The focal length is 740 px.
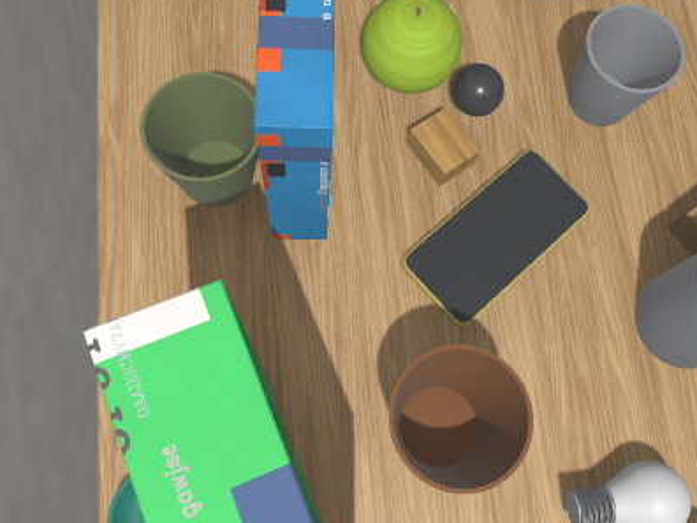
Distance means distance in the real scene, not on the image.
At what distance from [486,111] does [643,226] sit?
0.159 m

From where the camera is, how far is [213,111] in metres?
0.559

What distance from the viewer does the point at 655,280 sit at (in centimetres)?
55.7

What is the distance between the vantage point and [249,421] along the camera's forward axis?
0.271 metres

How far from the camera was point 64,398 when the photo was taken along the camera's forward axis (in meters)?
1.020

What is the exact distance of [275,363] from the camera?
21.63 inches

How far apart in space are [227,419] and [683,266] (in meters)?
0.372

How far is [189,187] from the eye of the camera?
522mm

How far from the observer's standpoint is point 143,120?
509 millimetres

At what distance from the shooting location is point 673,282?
51.4 cm

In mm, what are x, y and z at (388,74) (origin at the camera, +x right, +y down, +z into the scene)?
(31, -145, 571)

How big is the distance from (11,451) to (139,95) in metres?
0.457

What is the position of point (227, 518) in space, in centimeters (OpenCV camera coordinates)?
(-4.2, 9.0, 26.2)

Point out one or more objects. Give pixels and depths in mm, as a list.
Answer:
- cup (460,419): 540 mm
- ball (477,90): 577 mm
- box (224,495): 264 mm
